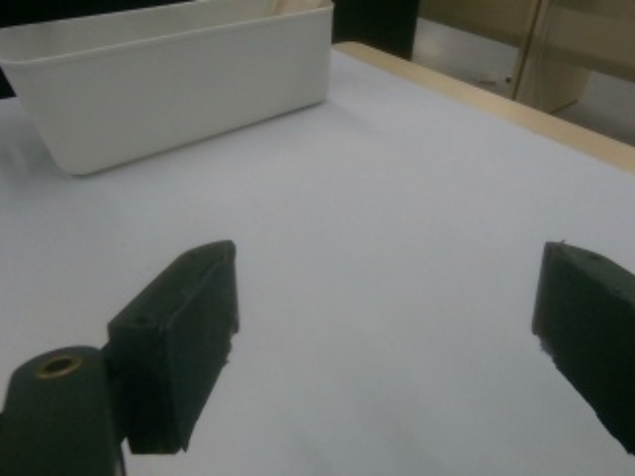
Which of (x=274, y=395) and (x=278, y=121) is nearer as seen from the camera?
(x=274, y=395)

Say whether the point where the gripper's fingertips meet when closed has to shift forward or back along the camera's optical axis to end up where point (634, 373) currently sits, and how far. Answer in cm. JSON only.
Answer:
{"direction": "back", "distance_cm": 4.4}

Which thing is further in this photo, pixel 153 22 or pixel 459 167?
pixel 153 22

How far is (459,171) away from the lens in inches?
13.91

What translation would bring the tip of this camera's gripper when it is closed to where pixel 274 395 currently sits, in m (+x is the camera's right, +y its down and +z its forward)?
(-0.037, 0.069, 0.098)

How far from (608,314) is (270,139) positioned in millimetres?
357

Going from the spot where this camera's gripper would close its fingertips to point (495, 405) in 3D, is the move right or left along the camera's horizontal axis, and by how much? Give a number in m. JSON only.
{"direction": "right", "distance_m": 0.068}

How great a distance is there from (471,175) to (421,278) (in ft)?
0.43

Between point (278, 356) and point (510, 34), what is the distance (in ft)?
6.06

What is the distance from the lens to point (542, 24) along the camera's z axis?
1545mm

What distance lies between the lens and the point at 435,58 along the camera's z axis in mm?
2542

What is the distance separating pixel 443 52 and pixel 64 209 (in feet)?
8.96

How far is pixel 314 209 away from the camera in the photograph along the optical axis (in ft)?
1.05

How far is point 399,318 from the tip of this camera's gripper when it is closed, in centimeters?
13.8

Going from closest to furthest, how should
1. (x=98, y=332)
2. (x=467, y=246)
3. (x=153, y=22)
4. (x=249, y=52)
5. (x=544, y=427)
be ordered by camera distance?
1. (x=544, y=427)
2. (x=98, y=332)
3. (x=467, y=246)
4. (x=249, y=52)
5. (x=153, y=22)

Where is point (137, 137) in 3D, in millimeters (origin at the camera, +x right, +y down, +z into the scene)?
(-146, -82, 362)

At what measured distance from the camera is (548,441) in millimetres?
184

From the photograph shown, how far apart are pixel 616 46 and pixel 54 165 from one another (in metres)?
1.71

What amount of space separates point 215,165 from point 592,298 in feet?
1.08

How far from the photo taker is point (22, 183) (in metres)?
0.36

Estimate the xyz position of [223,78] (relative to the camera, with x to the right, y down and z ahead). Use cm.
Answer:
(-8.0, -13.7, 37.5)

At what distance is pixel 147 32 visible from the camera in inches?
16.31

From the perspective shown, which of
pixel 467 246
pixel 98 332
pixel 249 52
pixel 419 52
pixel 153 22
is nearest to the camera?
pixel 98 332

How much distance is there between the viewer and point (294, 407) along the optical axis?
0.671 feet

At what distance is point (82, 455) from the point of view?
0.156ft

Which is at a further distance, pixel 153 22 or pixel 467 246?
pixel 153 22

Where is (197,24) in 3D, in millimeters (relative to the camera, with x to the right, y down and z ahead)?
(-120, -215, 442)
